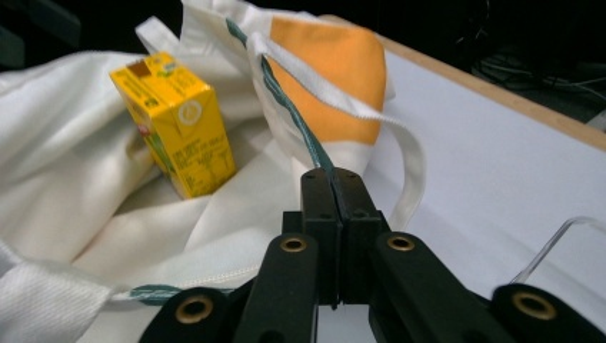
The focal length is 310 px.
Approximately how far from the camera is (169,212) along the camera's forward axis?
0.214 m

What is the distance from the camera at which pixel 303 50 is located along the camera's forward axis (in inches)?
10.31

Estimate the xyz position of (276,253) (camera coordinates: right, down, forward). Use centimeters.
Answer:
(-0.6, 1.8, 6.7)

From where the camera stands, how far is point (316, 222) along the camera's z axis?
0.257 ft

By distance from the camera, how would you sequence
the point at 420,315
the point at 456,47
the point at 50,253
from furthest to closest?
the point at 456,47, the point at 50,253, the point at 420,315

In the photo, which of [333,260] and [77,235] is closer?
[333,260]

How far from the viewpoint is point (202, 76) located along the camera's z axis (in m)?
0.251

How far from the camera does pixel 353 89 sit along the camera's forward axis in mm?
252

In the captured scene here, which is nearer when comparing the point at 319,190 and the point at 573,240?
the point at 319,190

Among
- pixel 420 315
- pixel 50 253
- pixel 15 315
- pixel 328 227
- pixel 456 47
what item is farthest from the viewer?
pixel 456 47

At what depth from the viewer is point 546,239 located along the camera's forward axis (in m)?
0.227

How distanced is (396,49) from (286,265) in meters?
0.448

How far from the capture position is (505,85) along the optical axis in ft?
5.013

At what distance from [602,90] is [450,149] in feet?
5.771

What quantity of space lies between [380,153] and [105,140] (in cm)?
23.0

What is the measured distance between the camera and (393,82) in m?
0.373

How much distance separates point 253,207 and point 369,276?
0.495ft

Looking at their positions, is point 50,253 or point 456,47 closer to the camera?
point 50,253

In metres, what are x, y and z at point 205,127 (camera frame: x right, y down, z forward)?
(-0.060, -0.027, 0.192)

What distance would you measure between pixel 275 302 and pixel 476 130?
12.51 inches

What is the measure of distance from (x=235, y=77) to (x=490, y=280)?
9.53 inches

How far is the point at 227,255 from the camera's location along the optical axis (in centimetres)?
19.3

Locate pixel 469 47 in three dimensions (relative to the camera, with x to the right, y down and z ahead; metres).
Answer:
(0.829, -0.613, 1.530)
